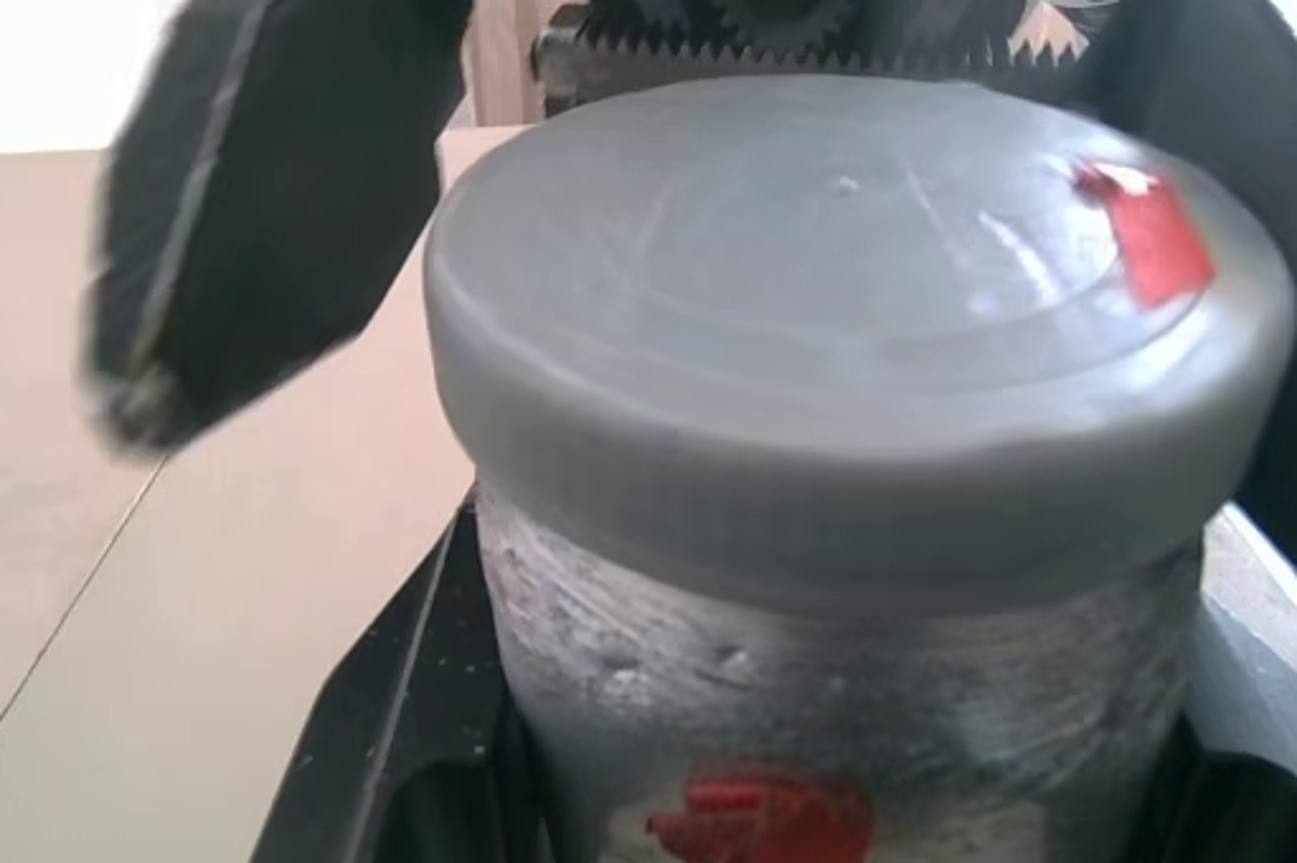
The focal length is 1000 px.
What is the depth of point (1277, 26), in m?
0.063
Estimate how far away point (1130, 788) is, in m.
0.061
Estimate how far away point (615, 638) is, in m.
0.055
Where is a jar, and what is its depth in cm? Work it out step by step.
Location: (843, 821)
Edges: (482, 549), (1198, 530)
Apparent span = √((1198 - 482)² + (549 - 530)²) = 716 px
Physical span ≈ 4.1 cm
Depth = focal length × physical span / apparent span = 1000 × 4.1 / 716 = 5.7 cm
